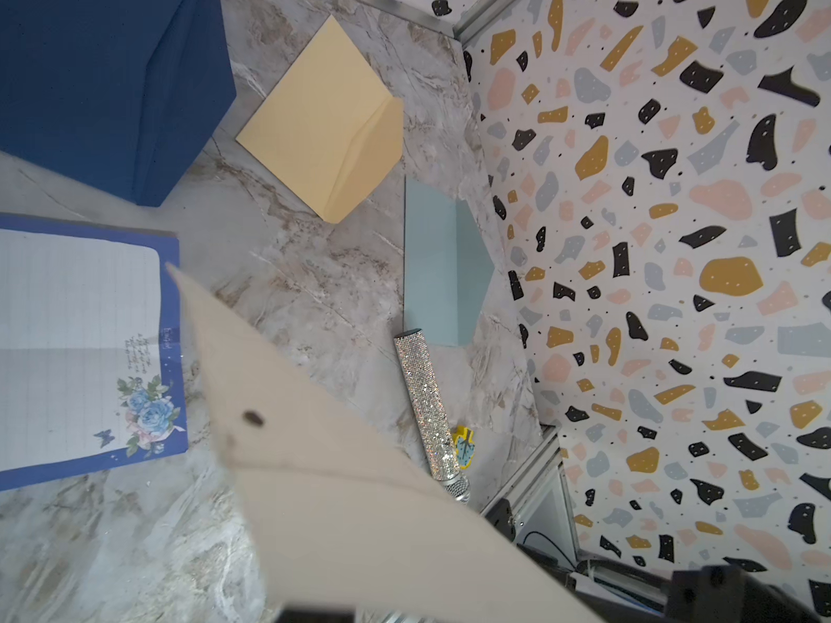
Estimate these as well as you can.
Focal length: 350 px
> A time-of-flight sensor at the camera times light round trips. Which gives the shorter round trip: the envelope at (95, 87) or the glitter microphone?
the envelope
> Are both of these false from the camera's view: 'the envelope is right of the gripper' and 'the gripper is left of the envelope'?
yes
> To guard the envelope against a sideways collision with the glitter microphone, on which side of the envelope should a bumper go, left or right?
right
